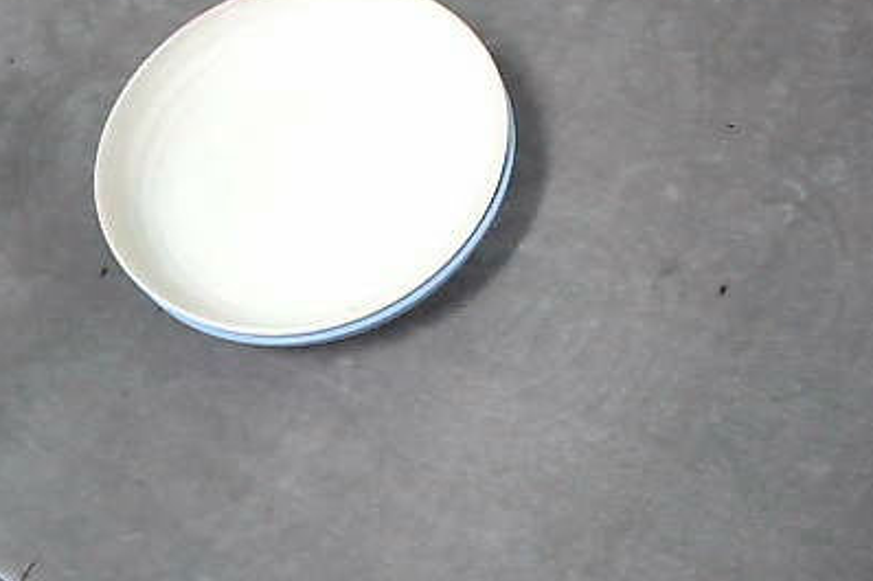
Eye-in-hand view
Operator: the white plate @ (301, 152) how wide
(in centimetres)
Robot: About 20.1 centimetres.
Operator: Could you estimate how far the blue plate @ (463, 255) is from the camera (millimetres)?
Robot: About 443 millimetres.
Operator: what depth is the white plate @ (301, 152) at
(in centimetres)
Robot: About 50.0 centimetres.
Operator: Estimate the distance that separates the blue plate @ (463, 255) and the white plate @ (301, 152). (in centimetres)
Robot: About 11.3 centimetres.
